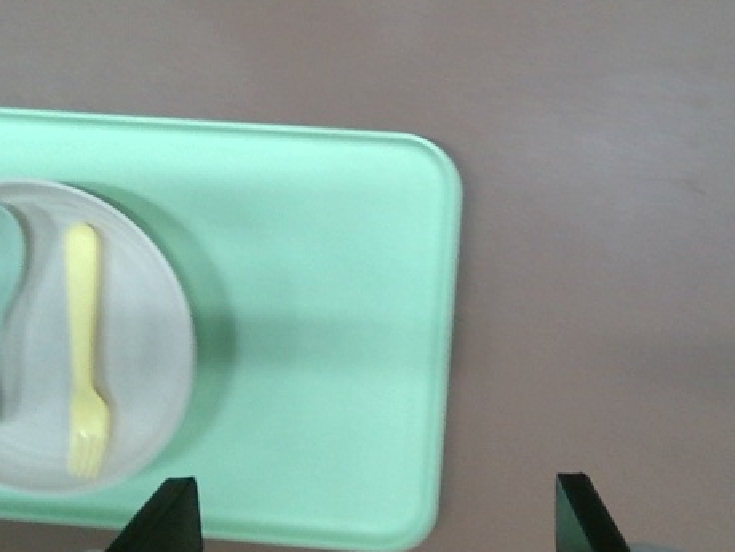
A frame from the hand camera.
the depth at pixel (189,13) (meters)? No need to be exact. 0.37 m
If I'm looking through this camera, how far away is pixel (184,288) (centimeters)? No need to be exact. 40 cm
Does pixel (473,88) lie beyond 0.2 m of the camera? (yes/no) Yes
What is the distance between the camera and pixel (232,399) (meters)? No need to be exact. 0.41 m
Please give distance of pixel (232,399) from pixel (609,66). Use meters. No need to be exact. 0.31 m
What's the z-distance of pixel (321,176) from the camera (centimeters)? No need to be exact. 38 cm
